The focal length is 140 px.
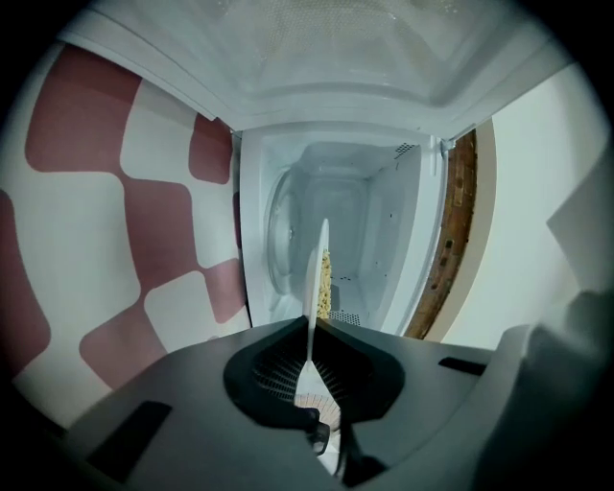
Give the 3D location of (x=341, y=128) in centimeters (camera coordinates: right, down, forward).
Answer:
(3.3, -11.5, 12.0)

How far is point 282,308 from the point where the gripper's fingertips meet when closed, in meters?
0.178

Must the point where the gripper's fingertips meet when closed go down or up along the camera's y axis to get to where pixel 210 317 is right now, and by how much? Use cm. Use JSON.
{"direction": "down", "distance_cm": 3.8}

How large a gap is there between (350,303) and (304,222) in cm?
24.6

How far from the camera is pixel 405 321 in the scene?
165 millimetres

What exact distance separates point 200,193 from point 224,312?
153mm

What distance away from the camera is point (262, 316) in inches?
8.43

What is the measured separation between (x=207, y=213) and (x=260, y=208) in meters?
0.062

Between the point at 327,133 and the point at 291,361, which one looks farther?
the point at 327,133

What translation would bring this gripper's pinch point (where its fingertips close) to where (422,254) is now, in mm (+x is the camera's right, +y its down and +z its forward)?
(125, -41, 31)

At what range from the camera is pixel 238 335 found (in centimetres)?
7.3

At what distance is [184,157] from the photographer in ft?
0.309

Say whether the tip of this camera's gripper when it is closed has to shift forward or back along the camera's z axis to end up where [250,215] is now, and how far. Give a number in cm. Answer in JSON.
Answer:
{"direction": "forward", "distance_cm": 6.4}

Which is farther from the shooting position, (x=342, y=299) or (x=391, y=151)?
(x=342, y=299)

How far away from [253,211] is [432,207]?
0.208m

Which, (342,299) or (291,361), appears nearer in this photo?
(291,361)

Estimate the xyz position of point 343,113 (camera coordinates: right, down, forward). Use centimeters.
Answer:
(3.2, -11.5, 10.0)

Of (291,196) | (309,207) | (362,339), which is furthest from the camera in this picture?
(309,207)

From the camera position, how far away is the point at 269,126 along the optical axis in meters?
0.128

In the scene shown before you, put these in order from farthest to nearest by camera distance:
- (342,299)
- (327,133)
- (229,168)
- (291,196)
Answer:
(342,299) → (291,196) → (229,168) → (327,133)

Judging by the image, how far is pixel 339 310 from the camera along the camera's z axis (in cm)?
28.3

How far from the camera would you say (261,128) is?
132 mm

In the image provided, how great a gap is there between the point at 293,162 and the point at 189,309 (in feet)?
0.877

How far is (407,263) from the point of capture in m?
0.148

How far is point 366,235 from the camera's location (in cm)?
37.1

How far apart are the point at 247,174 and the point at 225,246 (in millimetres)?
96

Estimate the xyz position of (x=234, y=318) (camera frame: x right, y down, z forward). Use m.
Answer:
(-0.109, 0.113, 0.190)
